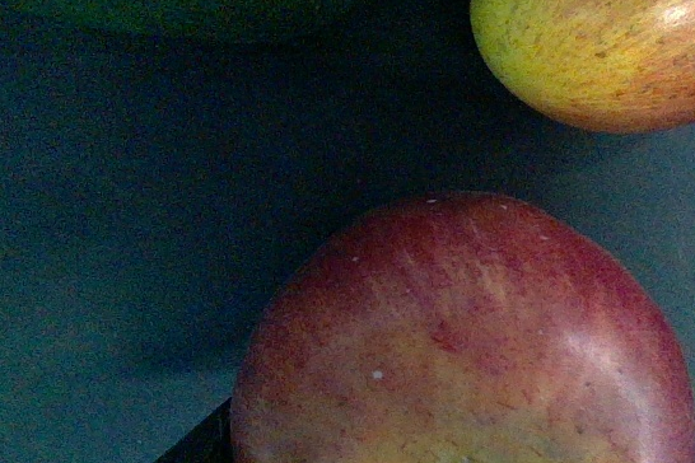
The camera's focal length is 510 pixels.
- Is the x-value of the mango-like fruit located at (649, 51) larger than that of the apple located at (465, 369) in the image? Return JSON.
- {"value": "yes"}
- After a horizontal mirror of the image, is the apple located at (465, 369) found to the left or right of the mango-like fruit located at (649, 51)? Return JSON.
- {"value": "right"}
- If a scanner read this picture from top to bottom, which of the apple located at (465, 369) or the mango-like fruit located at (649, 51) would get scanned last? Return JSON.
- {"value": "the apple"}
